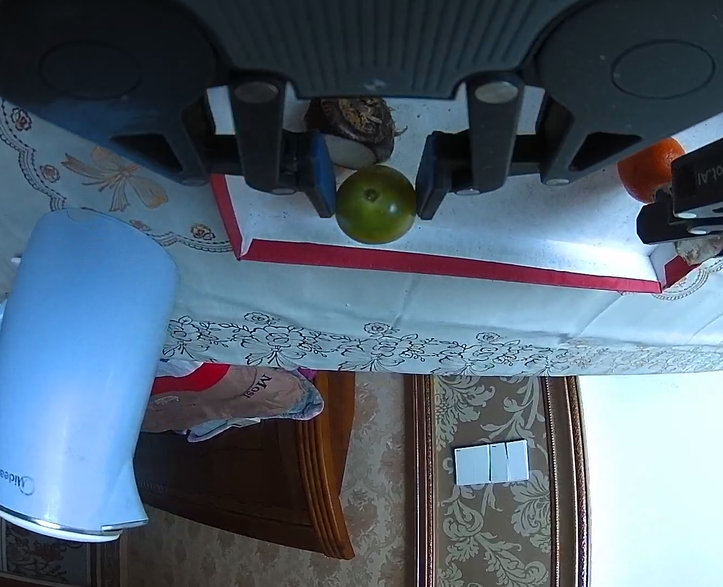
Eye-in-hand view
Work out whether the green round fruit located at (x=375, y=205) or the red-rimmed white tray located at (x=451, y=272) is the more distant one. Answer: the red-rimmed white tray
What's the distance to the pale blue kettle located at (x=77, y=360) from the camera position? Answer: 22.8 centimeters
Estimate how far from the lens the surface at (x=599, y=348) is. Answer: 46.3 centimeters
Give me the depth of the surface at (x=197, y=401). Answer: 107.3 centimeters
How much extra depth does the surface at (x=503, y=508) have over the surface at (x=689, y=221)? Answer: 65.7 centimeters
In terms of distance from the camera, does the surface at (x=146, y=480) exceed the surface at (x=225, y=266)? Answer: yes
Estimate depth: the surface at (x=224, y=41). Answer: 4.6 centimeters
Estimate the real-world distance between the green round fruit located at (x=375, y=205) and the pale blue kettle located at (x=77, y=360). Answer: 23.0 centimeters
